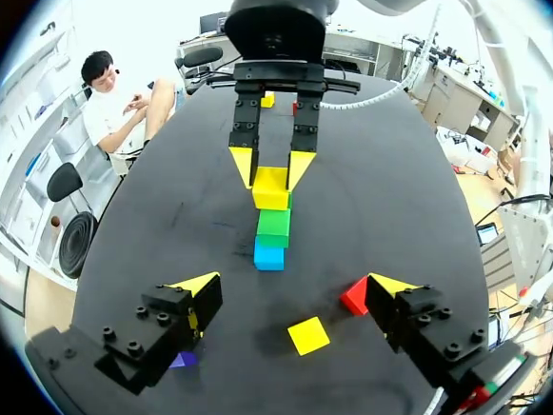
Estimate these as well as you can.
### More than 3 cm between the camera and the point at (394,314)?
Yes

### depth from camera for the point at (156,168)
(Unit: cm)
33.4 cm

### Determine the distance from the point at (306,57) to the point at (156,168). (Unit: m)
0.333 m

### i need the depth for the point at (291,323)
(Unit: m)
0.191 m

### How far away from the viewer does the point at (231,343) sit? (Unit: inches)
7.1 in

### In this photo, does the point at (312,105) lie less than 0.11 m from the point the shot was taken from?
No

